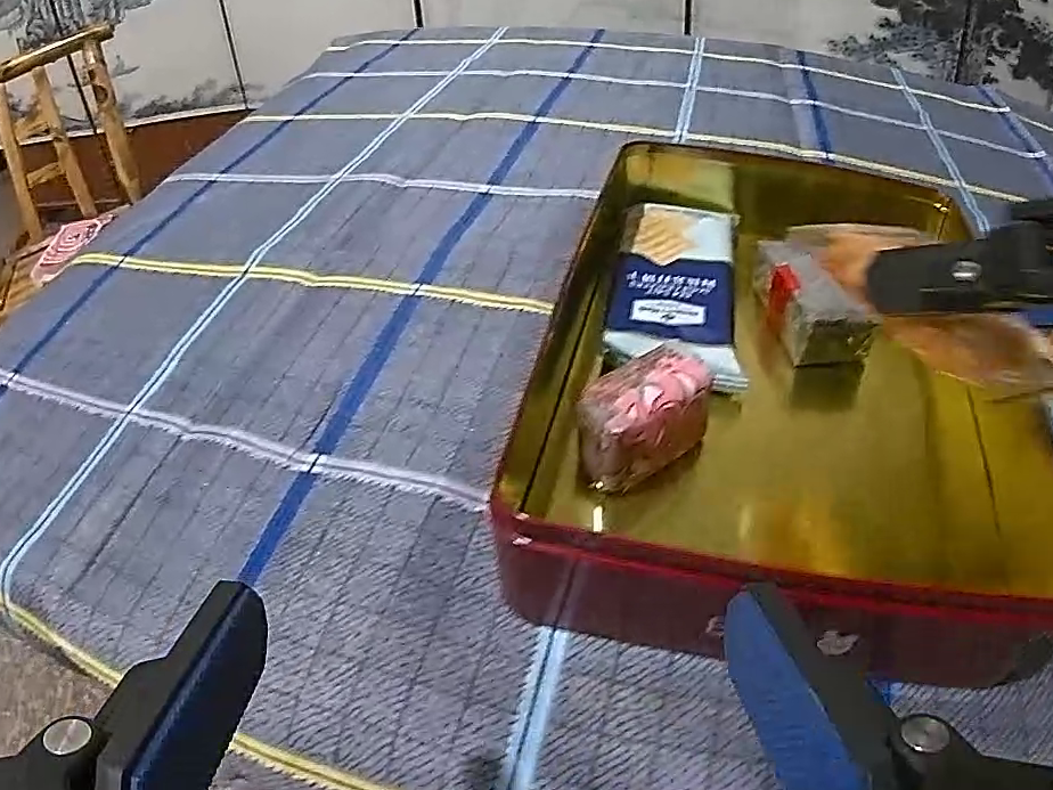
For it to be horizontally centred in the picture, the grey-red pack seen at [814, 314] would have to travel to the left.
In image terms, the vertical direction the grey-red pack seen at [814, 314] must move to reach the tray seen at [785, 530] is down.
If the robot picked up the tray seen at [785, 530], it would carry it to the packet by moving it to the right in the frame.
